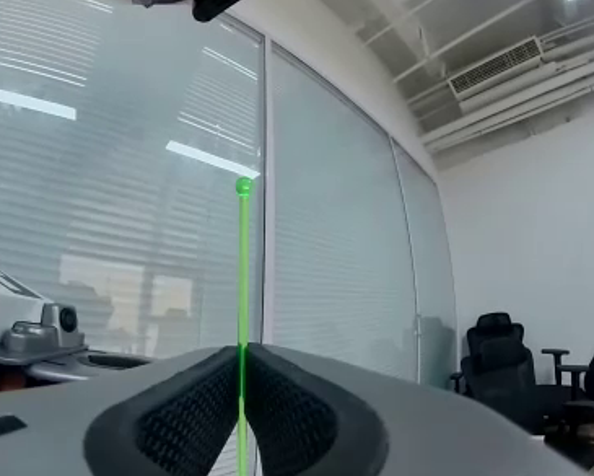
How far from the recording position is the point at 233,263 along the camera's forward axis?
58.0cm

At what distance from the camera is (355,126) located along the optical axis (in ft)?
4.177

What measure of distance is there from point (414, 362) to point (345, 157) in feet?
3.658

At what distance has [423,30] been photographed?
5.491 feet

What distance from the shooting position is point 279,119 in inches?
32.20

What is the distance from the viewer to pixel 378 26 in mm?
1762

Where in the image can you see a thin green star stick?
(243, 351)

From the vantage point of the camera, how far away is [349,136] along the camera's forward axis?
3.874 ft

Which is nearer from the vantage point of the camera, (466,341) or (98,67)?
(98,67)

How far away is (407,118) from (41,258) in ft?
8.652

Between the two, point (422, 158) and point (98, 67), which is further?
point (422, 158)

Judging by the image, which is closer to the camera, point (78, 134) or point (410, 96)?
point (78, 134)

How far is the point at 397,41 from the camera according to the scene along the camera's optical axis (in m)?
1.872

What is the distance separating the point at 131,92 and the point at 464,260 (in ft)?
9.058

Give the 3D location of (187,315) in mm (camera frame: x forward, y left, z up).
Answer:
(476, 225, -167)

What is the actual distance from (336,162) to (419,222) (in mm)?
937

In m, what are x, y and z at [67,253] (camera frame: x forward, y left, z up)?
(0.327, 0.407, -0.034)

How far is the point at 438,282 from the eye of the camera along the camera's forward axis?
1748mm
